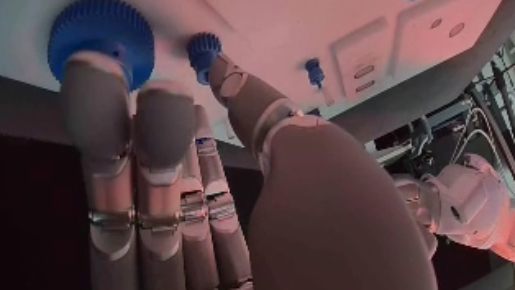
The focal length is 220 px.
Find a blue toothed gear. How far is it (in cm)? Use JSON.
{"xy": [204, 48], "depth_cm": 12.4}
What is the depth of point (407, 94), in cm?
34.6
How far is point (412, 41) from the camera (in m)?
0.184
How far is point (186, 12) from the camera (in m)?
0.109
